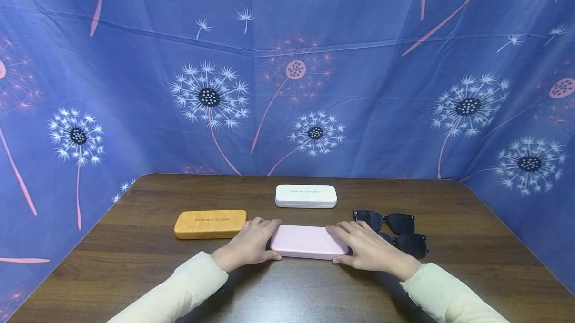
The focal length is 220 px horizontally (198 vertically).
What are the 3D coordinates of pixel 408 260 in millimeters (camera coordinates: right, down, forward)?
(203, 184, 374)

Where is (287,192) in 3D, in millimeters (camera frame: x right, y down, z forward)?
(-1, 92, 590)

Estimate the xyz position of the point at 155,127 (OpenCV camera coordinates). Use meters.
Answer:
(-0.345, -0.098, 0.568)

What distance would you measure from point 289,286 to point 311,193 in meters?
0.250

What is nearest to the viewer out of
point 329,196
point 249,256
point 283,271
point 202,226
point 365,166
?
point 249,256

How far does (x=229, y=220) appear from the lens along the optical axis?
1.669ft

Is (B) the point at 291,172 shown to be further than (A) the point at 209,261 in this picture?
Yes

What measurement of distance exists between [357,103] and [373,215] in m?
0.305

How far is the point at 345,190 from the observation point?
2.142 feet

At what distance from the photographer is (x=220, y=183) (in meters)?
0.675

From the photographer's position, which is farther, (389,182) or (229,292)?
(389,182)

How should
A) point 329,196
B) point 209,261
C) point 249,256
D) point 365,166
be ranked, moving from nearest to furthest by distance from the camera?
point 209,261, point 249,256, point 329,196, point 365,166

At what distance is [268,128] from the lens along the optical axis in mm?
570

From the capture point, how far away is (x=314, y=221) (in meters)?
0.537

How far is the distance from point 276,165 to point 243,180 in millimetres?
117

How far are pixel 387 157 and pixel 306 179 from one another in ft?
0.809

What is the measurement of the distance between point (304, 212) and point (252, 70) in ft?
1.309

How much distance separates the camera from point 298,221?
0.537 meters

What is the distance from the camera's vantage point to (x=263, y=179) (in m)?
0.697

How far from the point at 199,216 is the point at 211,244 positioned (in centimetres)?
7.7

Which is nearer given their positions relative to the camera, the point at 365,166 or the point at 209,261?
the point at 209,261

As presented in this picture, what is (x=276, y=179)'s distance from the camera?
70.3 cm

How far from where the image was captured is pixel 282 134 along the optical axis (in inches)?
22.93
